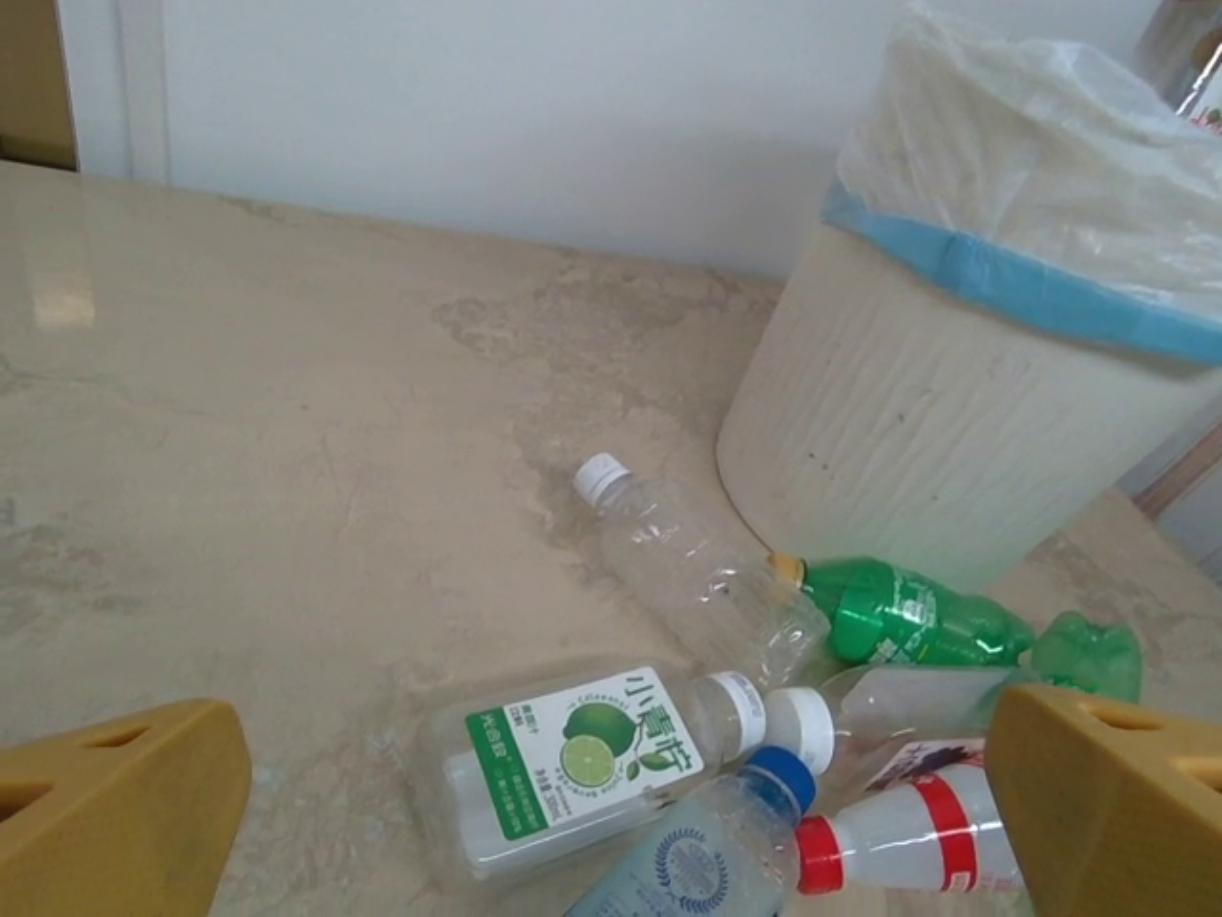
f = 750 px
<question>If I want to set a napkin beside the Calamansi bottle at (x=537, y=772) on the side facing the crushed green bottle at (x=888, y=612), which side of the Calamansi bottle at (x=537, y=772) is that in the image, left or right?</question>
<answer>right</answer>
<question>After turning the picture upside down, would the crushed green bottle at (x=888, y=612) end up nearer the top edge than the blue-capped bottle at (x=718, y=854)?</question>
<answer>no</answer>
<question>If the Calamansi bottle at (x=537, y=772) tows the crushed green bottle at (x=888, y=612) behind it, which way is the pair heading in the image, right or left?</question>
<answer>left</answer>
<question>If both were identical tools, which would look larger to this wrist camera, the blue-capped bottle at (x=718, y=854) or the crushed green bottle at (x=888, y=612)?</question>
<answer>the blue-capped bottle</answer>
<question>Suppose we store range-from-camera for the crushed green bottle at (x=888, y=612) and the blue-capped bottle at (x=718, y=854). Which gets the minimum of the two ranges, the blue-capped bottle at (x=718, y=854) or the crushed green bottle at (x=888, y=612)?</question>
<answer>the blue-capped bottle</answer>
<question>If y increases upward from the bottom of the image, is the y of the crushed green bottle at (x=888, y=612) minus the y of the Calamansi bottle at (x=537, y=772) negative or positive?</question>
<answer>positive</answer>
